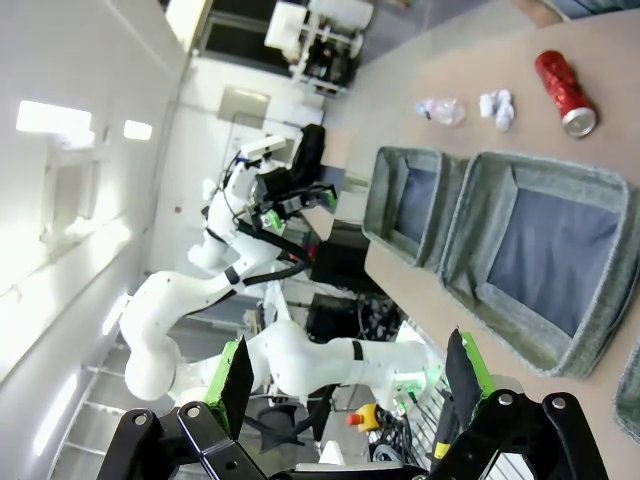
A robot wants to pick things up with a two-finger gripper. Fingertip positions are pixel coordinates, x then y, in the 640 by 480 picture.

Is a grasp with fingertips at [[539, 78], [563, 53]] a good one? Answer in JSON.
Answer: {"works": false, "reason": "off_balance"}

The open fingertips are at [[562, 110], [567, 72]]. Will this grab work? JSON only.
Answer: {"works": false, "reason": "too_narrow"}

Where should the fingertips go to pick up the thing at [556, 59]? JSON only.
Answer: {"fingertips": [[550, 104], [581, 79]]}

